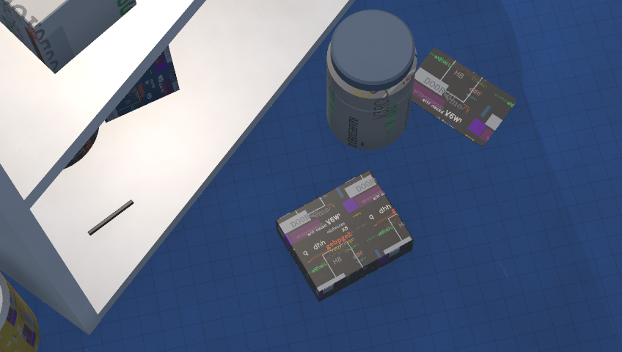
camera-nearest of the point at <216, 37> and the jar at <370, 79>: The jar at <370, 79>
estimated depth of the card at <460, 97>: 1068 millimetres
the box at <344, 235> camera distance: 995 millimetres
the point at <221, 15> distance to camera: 1083 millimetres
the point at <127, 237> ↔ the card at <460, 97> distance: 305 millimetres
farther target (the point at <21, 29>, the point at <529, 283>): The point at <529, 283>
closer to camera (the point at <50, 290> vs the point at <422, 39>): The point at <50, 290>
